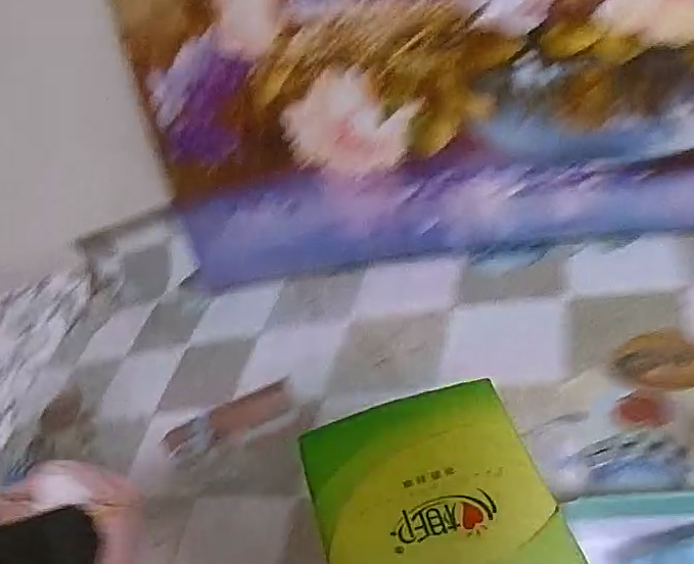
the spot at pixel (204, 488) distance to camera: 33.4 centimetres
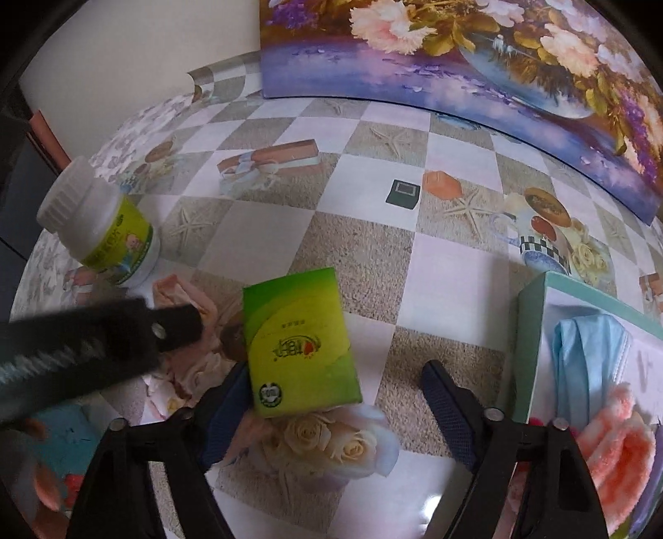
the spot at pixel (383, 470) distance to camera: 9.2 centimetres
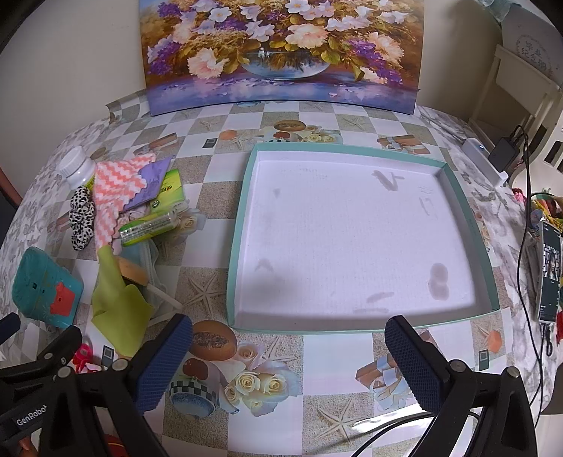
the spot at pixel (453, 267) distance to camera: 21.9 centimetres
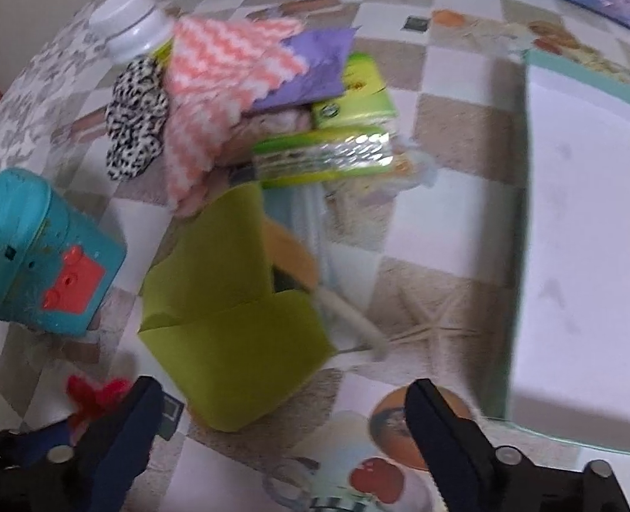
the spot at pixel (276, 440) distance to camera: 15.6 centimetres
